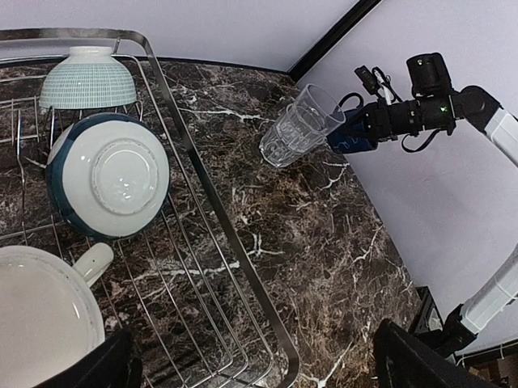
In the camera's view, shifting the gripper which way, left or right, would narrow the sideways gap to the mug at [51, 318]?
=> Left
Would a small pan to the right move the white patterned bowl at [89, 80] closer to the edge of the picture?
=> Yes
Before grasping, the arm should get the mug into the image centre. Should the camera yaw left or right?
=> Left
